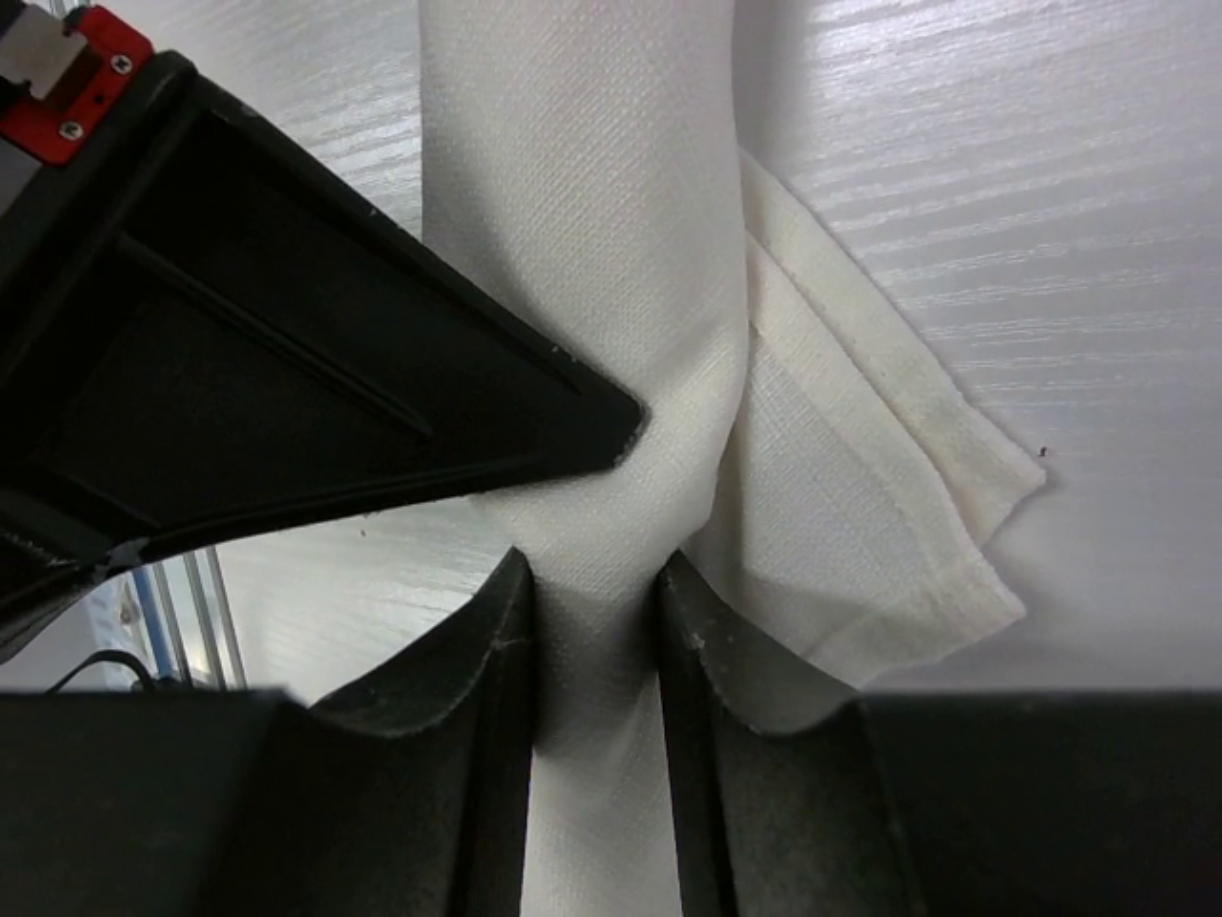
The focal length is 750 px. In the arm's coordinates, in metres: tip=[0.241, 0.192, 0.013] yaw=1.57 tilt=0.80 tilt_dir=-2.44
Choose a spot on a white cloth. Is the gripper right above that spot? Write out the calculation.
White cloth: at (592, 190)
Spot straight below the gripper: (623, 548)
Gap right in the image ≈ 0.013 m (measured in the arm's xy plane; from this camera angle, the point appears left of the landing spot)
Gap up in the image ≈ 0.069 m
Image right, in the arm's axes = (cos(yaw), sin(yaw)) = (cos(1.57), sin(1.57)) = (0.001, 1.000)
Image up, in the arm's axes = (-sin(yaw), cos(yaw)) = (-1.000, 0.001)
Move = gap right · image right + gap up · image up = 0.013 · (0.001, 1.000) + 0.069 · (-1.000, 0.001) = (-0.069, 0.013) m
New position = tip + move = (0.241, 0.192) + (-0.069, 0.013) = (0.172, 0.205) m
Length of the move = √((-0.069)² + 0.013²) = 0.070 m
Lined up (within 0.02 m)? 0.070 ≥ 0.02, so no
